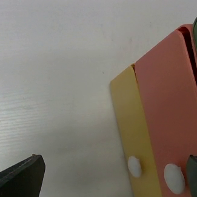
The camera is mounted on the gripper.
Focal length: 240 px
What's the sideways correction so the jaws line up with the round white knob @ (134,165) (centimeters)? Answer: 1.9 centimeters right.
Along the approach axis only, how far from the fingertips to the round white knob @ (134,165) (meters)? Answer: Approximately 0.041 meters.
